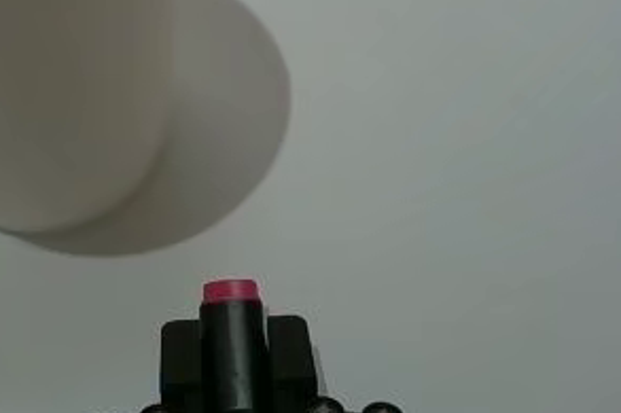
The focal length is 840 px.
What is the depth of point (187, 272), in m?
0.207
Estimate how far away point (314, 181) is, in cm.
21.8
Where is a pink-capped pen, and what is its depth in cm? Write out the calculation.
Location: (227, 399)
Edges: (206, 398), (270, 395)
Apparent span = √((270 − 206)² + (398 − 395)²) = 64 px
Physical span ≈ 1.1 cm
Depth = focal length × physical span ÷ apparent span = 840 × 1.1 ÷ 64 = 14.4 cm
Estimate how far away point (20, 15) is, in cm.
12.0
